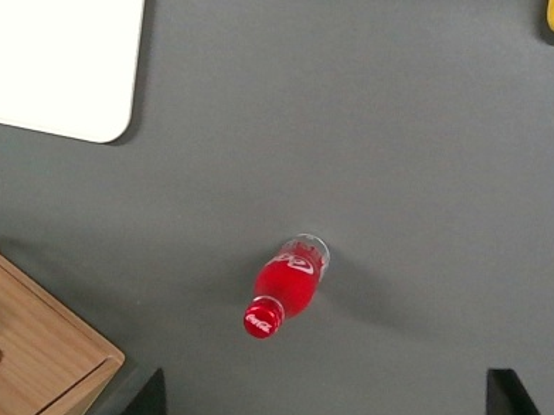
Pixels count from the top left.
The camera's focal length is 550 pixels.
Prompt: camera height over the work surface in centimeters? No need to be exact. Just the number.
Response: 58

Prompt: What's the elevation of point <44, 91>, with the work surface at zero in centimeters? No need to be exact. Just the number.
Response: 0

